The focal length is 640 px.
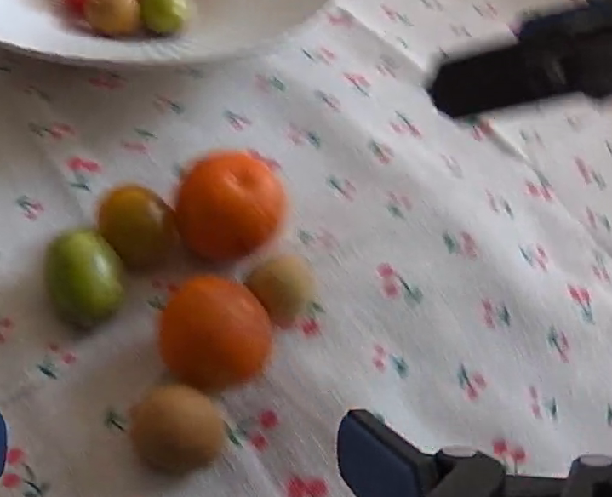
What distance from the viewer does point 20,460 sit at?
0.173m

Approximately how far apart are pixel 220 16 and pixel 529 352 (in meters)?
0.231

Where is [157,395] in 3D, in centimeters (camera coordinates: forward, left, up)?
(17.6, 4.2, -4.2)

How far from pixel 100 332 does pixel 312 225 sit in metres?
0.096

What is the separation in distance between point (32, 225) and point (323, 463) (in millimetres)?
140

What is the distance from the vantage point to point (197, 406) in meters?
0.179

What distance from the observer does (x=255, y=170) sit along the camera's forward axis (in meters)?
0.227

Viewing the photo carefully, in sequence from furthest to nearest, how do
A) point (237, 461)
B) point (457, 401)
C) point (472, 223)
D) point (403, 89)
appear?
point (403, 89)
point (472, 223)
point (457, 401)
point (237, 461)

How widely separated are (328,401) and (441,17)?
285mm

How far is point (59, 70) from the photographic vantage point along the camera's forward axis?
28.7cm

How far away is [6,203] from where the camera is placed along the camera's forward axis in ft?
0.758

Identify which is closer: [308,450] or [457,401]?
[308,450]

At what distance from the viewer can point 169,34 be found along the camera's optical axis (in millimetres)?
312

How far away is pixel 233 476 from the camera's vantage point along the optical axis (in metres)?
0.186

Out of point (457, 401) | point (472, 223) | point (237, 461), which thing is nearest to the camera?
point (237, 461)

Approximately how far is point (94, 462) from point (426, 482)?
117 millimetres

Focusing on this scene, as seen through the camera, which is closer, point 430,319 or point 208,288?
point 208,288

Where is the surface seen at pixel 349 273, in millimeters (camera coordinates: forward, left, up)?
(245, -17, -10)

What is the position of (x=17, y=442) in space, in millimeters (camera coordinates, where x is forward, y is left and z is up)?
(176, 88, -61)

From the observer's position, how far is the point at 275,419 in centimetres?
20.1

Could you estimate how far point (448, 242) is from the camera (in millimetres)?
266

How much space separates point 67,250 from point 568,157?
26.3 cm

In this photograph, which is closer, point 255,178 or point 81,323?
point 81,323
